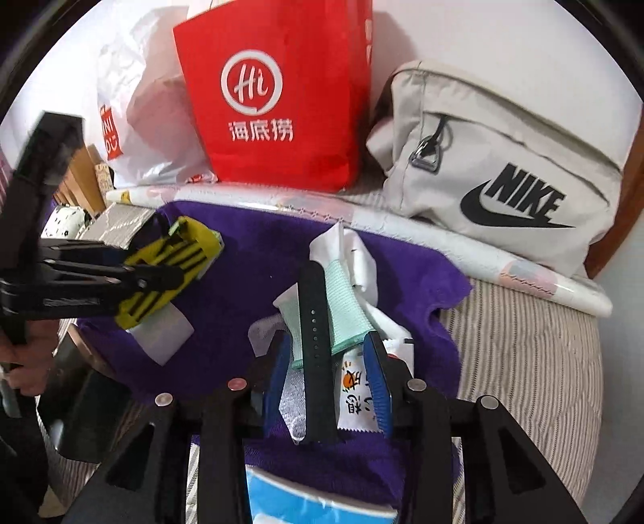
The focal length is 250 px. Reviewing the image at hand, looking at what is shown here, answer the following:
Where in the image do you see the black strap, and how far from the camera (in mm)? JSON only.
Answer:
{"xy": [316, 355], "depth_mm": 170}

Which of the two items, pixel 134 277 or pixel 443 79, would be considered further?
pixel 443 79

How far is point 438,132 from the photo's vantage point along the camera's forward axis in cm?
19.9

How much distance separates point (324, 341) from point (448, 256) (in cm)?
14.0

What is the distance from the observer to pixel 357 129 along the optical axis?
0.833ft

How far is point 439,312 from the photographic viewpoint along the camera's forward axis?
17.2cm

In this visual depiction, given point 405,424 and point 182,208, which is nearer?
point 405,424

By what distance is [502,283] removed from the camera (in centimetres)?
21.5

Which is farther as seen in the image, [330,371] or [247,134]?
[247,134]

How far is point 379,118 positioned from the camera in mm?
264

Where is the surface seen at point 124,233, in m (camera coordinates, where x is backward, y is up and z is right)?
(-0.304, 0.068, -0.335)

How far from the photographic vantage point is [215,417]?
6.0 cm

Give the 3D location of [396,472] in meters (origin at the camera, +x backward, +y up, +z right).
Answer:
(-0.114, -0.124, 0.043)

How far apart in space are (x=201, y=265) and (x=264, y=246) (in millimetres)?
86

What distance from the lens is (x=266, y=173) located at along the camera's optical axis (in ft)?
1.02

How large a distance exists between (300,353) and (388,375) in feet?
0.34

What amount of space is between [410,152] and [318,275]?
16.5 cm

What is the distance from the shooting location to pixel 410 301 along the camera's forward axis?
0.669 feet
